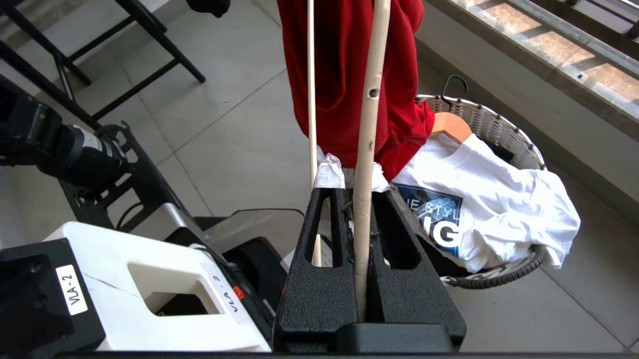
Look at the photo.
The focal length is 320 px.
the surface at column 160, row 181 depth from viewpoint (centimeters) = 53.7
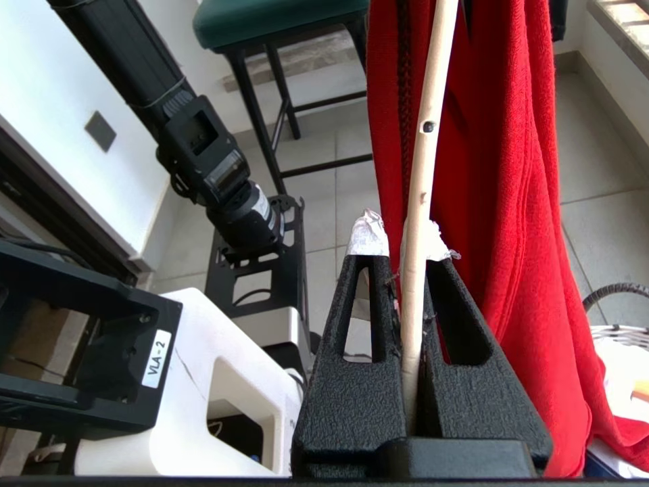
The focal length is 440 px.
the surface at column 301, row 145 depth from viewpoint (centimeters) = 163.4
